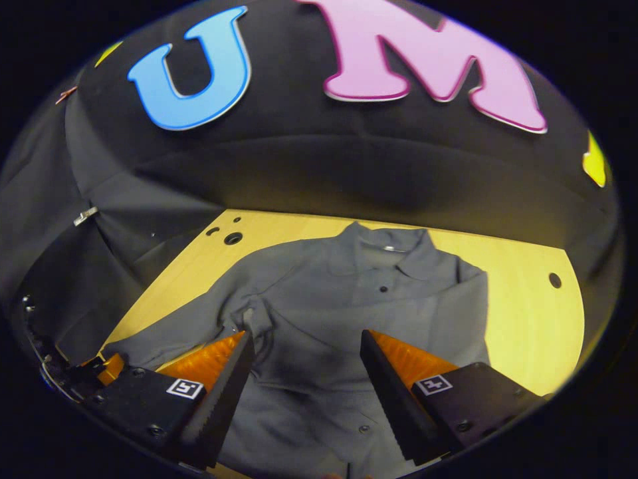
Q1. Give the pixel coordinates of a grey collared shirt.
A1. x=379, y=299

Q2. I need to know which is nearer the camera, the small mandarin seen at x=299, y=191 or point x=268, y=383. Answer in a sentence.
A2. I can't tell, because I don't see any small mandarin.

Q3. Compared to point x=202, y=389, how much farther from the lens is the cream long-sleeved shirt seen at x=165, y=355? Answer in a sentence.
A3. This image doesn't seem to have a cream long-sleeved shirt in it.

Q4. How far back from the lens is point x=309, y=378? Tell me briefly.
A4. About 236 mm from the camera.

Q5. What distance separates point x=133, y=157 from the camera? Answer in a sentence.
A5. The depth is 439 mm.

